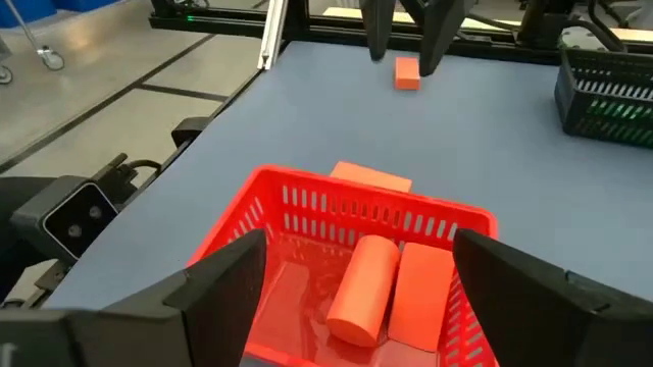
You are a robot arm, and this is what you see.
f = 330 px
Report the depth value at the spot at (176, 253).
Approximately 232 mm.
Between the spot at (176, 253) and the spot at (442, 104), how far is it?
The distance is about 306 mm.
Is the spot at (260, 119) out past 800 mm from the camera?
No.
What distance separates the spot at (287, 106) from the camera?
Somewhere near 373 mm.
Can you measure the spot at (341, 99) to the spot at (253, 108)?
They're about 101 mm apart.
Judging from the image, how far is the spot at (260, 119) from the spot at (634, 69)?
That's roughly 403 mm.
Range to the spot at (253, 108)?
It's about 369 mm away.
The spot at (634, 69) — depth?
Depth: 351 mm.
